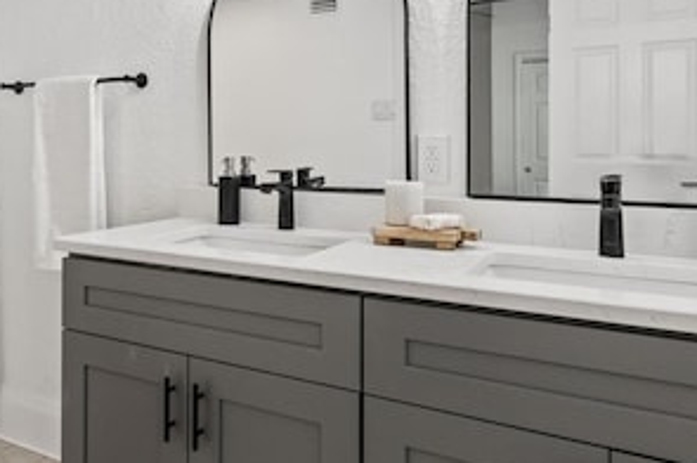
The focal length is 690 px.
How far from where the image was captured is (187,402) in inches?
66.4

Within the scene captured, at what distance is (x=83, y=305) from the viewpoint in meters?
1.81

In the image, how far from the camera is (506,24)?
1.90 metres

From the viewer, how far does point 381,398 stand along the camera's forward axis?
150cm

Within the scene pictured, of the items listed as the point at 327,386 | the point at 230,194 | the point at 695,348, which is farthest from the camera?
the point at 230,194

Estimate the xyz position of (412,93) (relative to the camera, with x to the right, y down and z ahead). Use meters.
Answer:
(0.17, -0.40, 2.01)

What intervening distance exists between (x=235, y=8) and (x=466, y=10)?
0.75 meters

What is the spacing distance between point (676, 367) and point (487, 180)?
0.78 m

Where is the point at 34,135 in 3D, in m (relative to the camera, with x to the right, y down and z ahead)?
(-1.21, -0.36, 2.47)

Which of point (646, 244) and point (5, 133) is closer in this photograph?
point (646, 244)

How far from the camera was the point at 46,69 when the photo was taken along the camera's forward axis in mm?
2539

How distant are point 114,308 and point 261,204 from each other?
2.11 feet

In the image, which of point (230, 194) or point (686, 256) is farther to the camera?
point (230, 194)

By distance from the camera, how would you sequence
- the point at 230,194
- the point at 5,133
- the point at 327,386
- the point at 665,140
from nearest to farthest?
the point at 327,386, the point at 665,140, the point at 230,194, the point at 5,133

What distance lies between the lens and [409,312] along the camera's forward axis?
57.5 inches

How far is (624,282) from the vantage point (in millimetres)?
1684

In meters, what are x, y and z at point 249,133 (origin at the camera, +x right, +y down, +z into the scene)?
(-0.33, -0.32, 2.24)

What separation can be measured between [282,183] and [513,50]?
2.41ft

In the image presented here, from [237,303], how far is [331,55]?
885mm

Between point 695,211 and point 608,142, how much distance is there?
238 mm

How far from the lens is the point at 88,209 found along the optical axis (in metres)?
2.37

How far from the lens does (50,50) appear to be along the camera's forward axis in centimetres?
252

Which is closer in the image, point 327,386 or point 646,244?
point 327,386
